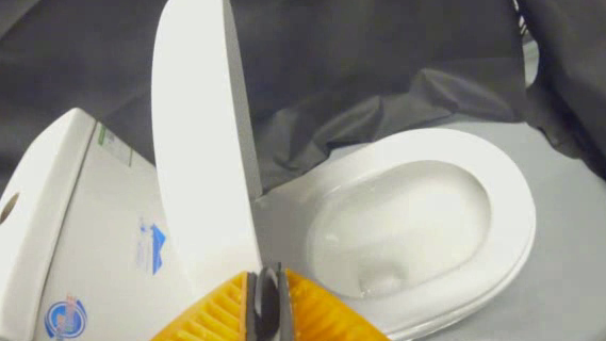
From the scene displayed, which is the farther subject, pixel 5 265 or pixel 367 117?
pixel 367 117

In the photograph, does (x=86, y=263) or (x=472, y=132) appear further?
(x=472, y=132)

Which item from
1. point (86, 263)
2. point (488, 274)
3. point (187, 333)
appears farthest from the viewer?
point (488, 274)

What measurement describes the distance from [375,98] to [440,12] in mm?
401

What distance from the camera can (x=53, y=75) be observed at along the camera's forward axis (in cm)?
63.9

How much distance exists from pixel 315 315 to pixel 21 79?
35.26 inches

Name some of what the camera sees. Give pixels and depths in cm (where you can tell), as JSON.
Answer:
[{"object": "white toilet lid", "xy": [205, 124], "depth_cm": 13.8}, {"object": "toilet bowl", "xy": [421, 230], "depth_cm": 51.2}, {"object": "pale grey floor", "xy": [596, 252]}, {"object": "cistern", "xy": [75, 241], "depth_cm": 27.3}]

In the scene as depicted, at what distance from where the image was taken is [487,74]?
0.93m

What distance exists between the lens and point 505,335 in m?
0.58

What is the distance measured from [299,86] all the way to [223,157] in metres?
0.91

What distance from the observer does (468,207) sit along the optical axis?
46.1 centimetres

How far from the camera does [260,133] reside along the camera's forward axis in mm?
1122

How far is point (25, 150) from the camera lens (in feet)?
2.39

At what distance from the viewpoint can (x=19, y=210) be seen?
9.92 inches

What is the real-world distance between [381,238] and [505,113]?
2.510 ft

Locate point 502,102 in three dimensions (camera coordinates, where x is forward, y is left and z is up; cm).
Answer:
(96.2, -65.9, 23.1)

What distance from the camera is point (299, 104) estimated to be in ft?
3.50

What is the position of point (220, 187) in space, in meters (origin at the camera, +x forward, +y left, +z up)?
(0.137, 0.033, -0.008)
